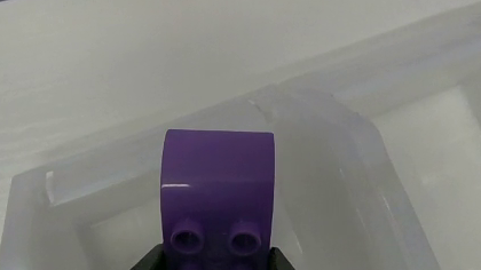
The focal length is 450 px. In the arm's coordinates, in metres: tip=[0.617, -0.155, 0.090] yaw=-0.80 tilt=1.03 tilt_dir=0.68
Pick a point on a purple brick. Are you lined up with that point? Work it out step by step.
Purple brick: pixel (219, 198)
Where the gripper would land, going straight down: (217, 253)
Error right in the image ≈ -0.003 m
Error up in the image ≈ 0.014 m
Image right, in the arm's axes = (cos(yaw), sin(yaw)) = (cos(-0.80), sin(-0.80)) = (0.697, -0.717)
Image up, in the arm's axes = (-sin(yaw), cos(yaw)) = (0.717, 0.697)
Move = error right × image right + error up × image up = -0.003 × (0.697, -0.717) + 0.014 × (0.717, 0.697) = (0.008, 0.012) m
New position = tip + move = (0.617, -0.155) + (0.008, 0.012) = (0.625, -0.143) m
Length of the move = √(0.008² + 0.012²) = 0.014 m
Lined up (within 0.02 m)? 0.014 < 0.02, so yes
